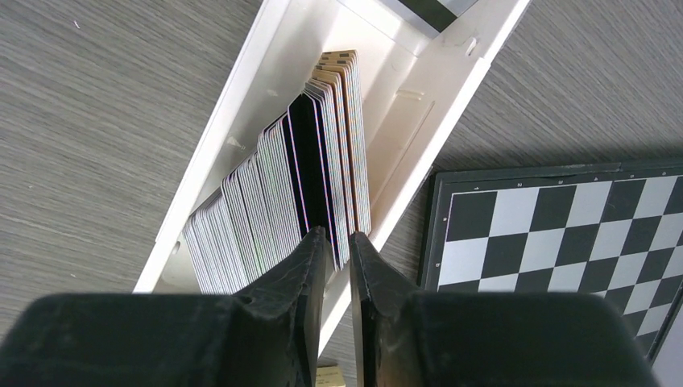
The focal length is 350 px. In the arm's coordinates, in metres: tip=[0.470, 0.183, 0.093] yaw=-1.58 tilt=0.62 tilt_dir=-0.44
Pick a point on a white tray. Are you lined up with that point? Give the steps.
White tray: at (423, 72)
Going straight down, the gripper lands at: (329, 223)
Error right in the image ≈ 0.065 m
Error up in the image ≈ 0.067 m
Image right, in the arm's axes = (cos(yaw), sin(yaw)) = (cos(-1.58), sin(-1.58)) = (-0.009, -1.000)
Image up, in the arm's axes = (-sin(yaw), cos(yaw)) = (1.000, -0.009)
Move = error right × image right + error up × image up = 0.065 × (-0.009, -1.000) + 0.067 × (1.000, -0.009) = (0.066, -0.066) m
Target = tip + move = (0.470, 0.183) + (0.066, -0.066) = (0.536, 0.117) m
Distance to move = √(0.066² + (-0.066)²) = 0.093 m
Lined up (within 0.02 m)? 0.093 ≥ 0.02, so no
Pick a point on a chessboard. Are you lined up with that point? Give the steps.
Chessboard: at (556, 229)
Going straight down, the gripper lands at: (329, 223)
Error right in the image ≈ 0.192 m
Error up in the image ≈ -0.046 m
Image right, in the arm's axes = (cos(yaw), sin(yaw)) = (cos(-1.58), sin(-1.58)) = (-0.009, -1.000)
Image up, in the arm's axes = (-sin(yaw), cos(yaw)) = (1.000, -0.009)
Move = error right × image right + error up × image up = 0.192 × (-0.009, -1.000) + (-0.046) × (1.000, -0.009) = (-0.048, -0.192) m
Target = tip + move = (0.470, 0.183) + (-0.048, -0.192) = (0.422, -0.009) m
Distance to move = √((-0.048)² + (-0.192)²) = 0.198 m
Lined up (within 0.02 m)? 0.198 ≥ 0.02, so no
